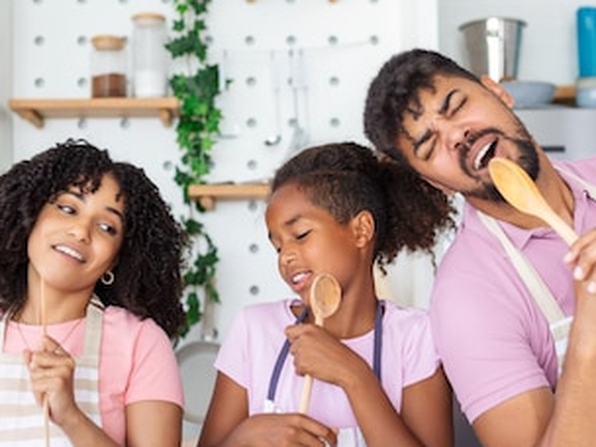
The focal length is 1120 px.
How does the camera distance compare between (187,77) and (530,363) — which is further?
(187,77)

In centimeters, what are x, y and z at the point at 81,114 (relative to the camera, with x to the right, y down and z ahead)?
(-63, -32, 329)

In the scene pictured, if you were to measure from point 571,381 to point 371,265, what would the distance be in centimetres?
54

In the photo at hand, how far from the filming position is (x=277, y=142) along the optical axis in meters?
3.37

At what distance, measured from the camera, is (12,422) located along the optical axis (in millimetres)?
1600

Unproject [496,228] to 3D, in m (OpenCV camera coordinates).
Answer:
(0.28, 0.01, 1.57)

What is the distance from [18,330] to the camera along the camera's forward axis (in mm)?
1720

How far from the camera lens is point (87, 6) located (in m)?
3.37

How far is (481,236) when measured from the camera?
62.3 inches

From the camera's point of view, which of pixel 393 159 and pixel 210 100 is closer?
pixel 393 159

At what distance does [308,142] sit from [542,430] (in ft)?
6.58

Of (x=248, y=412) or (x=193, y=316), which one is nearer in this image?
(x=248, y=412)

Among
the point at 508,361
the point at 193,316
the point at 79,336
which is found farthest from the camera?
the point at 193,316

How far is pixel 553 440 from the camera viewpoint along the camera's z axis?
4.30 feet

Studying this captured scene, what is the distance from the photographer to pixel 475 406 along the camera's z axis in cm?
144

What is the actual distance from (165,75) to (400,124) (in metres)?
1.86

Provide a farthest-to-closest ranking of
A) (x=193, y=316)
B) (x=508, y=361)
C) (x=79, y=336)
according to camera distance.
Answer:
(x=193, y=316) → (x=79, y=336) → (x=508, y=361)

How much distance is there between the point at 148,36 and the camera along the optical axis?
126 inches

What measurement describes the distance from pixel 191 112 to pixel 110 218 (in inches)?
61.7

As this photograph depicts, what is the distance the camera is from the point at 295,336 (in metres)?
1.56

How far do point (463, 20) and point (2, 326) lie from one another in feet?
7.53

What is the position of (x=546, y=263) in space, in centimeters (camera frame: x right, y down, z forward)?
(35, 6, 158)

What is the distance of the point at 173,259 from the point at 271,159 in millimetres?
1573
